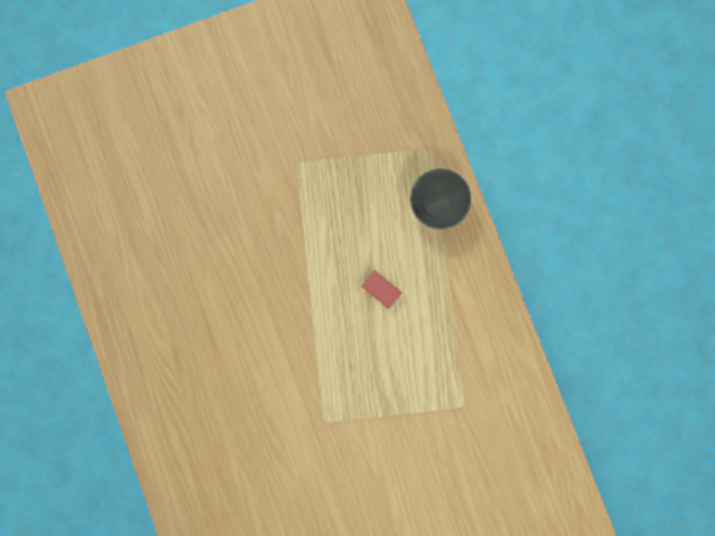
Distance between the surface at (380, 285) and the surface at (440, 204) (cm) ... 16.2cm
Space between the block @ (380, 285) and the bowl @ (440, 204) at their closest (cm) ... 10.2cm
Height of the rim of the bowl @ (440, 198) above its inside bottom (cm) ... 4.9cm
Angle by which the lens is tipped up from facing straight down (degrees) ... 4°
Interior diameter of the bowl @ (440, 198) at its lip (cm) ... 9.1cm
